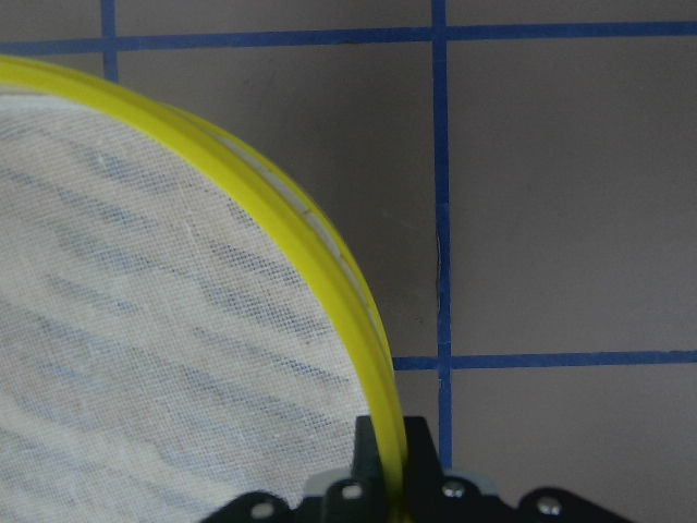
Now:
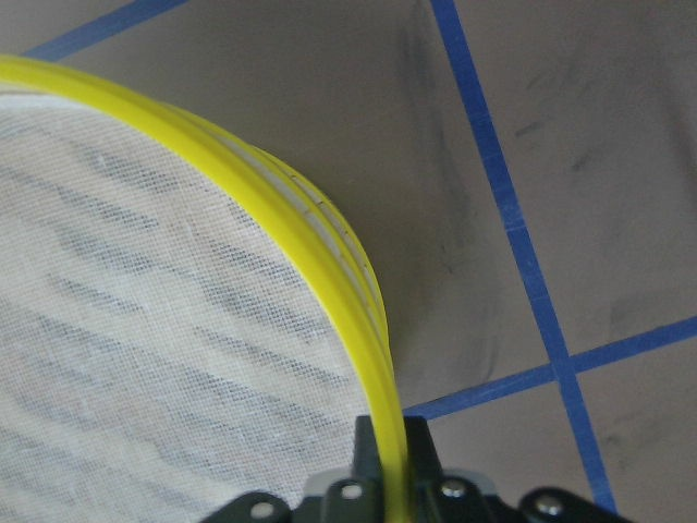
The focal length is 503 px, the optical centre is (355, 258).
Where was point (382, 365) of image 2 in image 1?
moved
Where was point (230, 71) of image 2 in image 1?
out of view
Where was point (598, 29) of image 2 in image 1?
hidden
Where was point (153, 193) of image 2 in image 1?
moved
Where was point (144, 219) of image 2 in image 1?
moved
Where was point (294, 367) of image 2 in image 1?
moved
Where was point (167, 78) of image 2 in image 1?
out of view
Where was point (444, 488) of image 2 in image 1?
on the gripper
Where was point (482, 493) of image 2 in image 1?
on the gripper
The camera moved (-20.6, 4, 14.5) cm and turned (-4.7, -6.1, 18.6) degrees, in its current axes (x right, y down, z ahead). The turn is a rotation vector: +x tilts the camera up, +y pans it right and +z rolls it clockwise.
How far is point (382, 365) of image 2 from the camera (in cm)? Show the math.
Match in image 1: it moved, so can't triangulate
Depth ≈ 13.2 cm
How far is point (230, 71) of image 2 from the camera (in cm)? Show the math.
Match in image 1: out of view, so can't triangulate
Depth ≈ 24.2 cm
